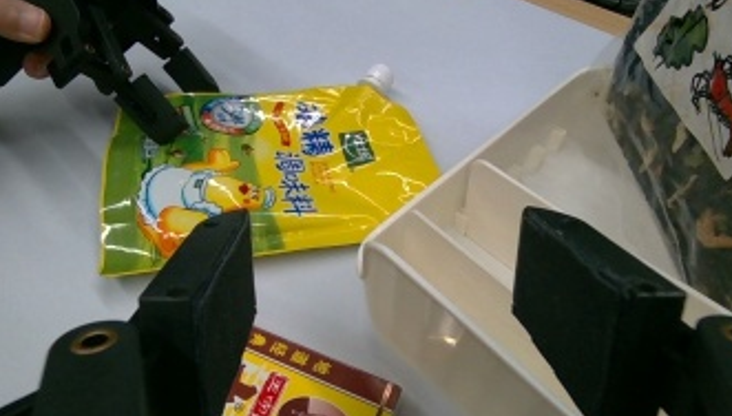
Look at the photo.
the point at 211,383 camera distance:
7.1 cm
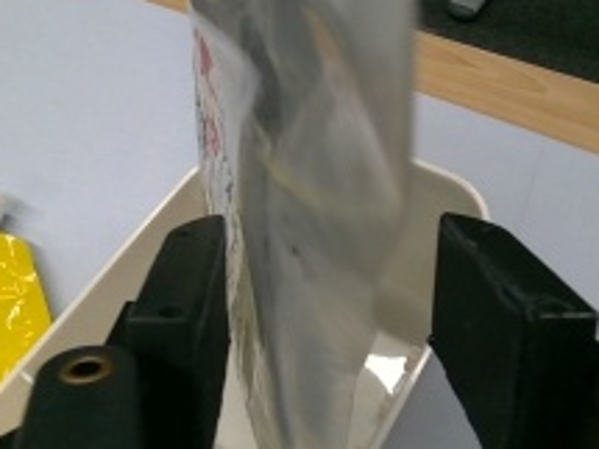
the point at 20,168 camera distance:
37.5 cm
